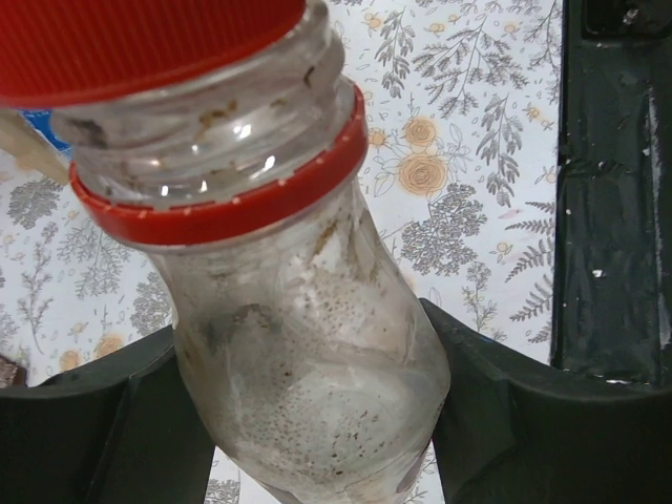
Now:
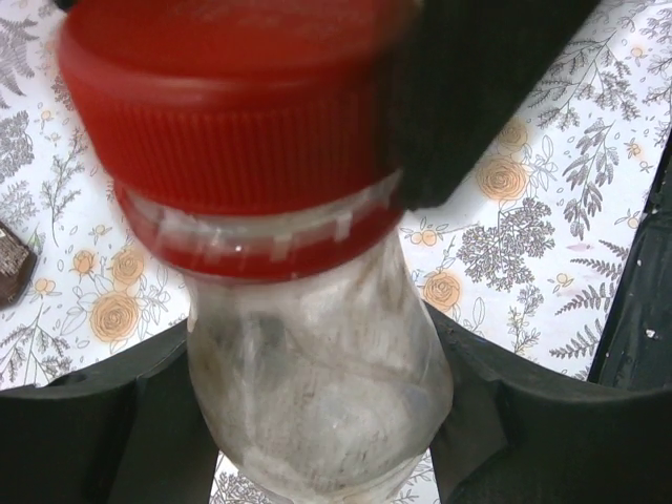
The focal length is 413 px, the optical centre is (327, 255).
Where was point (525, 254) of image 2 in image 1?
[463, 235]
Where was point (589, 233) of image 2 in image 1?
[515, 199]
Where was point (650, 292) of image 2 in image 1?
[586, 235]
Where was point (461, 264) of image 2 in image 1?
[407, 261]
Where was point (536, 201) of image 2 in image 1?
[458, 184]
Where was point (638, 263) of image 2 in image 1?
[568, 212]
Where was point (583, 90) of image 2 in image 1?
[473, 75]
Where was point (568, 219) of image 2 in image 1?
[492, 192]
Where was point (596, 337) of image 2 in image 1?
[549, 291]
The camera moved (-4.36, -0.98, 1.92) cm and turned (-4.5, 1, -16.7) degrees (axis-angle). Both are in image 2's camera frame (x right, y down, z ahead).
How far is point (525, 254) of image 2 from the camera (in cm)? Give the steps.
Match in image 1: (463, 235)
Lens distortion: small
Corrected for the turn = (463, 235) rotated by (4.5, -1, 16.7) degrees = (460, 242)
Shift in x = 460 - 525 = -65 px
Pixels from centre = 460 - 327 = 133 px
Depth = (focal length · move right - pixels from centre · move ahead) / shift = (413 · (-4.36) - 133 · 1.92) / (-65) = (-1800.68 - 255.36) / (-65) = -2056.04 / (-65) = 31.6 cm
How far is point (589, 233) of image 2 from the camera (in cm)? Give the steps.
Match in image 1: (515, 199)
Lens distortion: small
Corrected for the turn = (515, 199) rotated by (4.5, -1, 16.7) degrees = (521, 222)
Shift in x = 521 - 589 = -68 px
Pixels from centre = 521 - 327 = 194 px
Depth = (focal length · move right - pixels from centre · move ahead) / shift = (413 · (-4.36) - 194 · 1.92) / (-68) = (-1800.68 - 372.48) / (-68) = -2173.16 / (-68) = 32.0 cm
